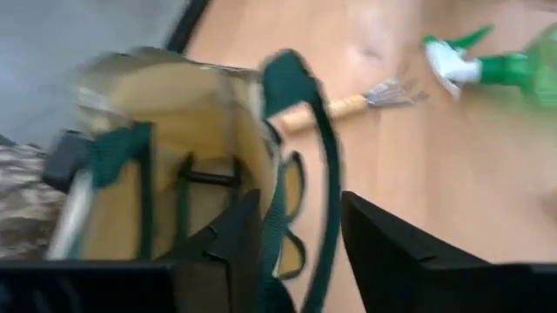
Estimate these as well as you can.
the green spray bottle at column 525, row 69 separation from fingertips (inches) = 13
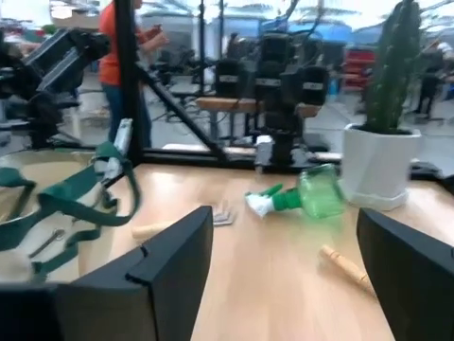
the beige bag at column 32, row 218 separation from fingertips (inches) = 8
